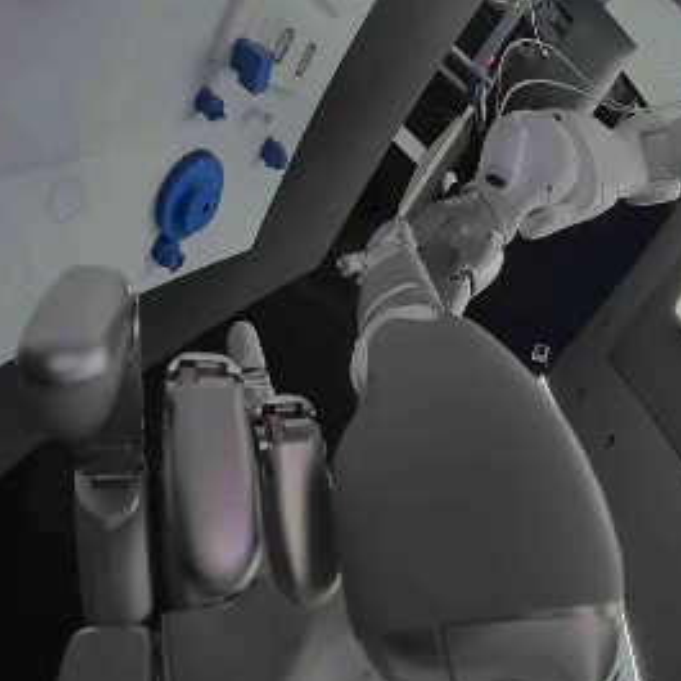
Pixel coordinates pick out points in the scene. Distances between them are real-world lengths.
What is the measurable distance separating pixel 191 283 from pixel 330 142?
0.770 feet

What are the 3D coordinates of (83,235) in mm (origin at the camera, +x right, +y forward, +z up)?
(-153, 170, 53)

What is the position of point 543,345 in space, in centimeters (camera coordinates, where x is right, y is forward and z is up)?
(182.5, 279.9, -1.8)

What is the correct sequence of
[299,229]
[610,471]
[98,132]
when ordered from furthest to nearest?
1. [610,471]
2. [299,229]
3. [98,132]

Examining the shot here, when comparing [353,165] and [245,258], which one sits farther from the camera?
[353,165]

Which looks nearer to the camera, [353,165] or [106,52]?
[106,52]

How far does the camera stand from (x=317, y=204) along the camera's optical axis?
549 mm

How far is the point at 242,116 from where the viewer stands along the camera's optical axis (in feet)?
0.800

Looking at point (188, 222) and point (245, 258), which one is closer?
point (188, 222)

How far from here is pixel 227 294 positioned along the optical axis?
457 mm

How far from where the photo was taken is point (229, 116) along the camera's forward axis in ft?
0.756

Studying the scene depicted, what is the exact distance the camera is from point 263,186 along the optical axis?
344 mm

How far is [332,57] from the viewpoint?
283 mm

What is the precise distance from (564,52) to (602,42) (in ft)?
0.580

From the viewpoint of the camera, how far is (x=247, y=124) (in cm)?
25.5

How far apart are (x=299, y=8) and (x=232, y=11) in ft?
0.206

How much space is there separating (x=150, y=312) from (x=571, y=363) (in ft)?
9.791

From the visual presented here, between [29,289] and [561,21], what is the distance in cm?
179.5

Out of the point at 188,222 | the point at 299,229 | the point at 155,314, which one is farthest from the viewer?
the point at 299,229

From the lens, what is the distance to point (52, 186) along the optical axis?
5.23 inches

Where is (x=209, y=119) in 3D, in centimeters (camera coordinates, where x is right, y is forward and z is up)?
(-8.2, 19.5, 11.3)

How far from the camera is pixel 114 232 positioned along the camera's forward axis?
0.194 meters

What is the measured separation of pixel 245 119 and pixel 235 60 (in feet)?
0.218
